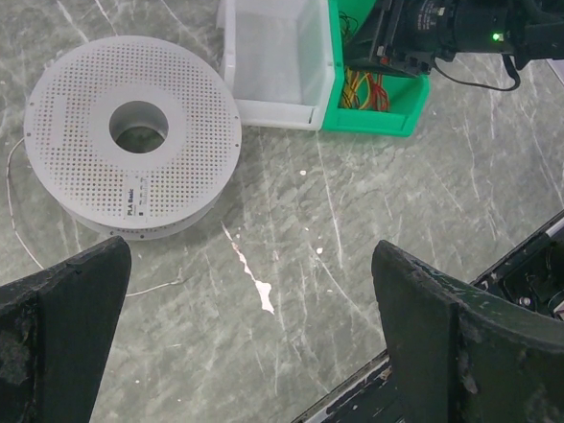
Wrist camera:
<question>Sliding the camera sideways to centre the white perforated spool, which way should it move, right or left?</question>
<answer>left</answer>
<question>Scanning the photo from its right edge to its left, does the centre come before or after the white perforated spool?</question>
<answer>before</answer>
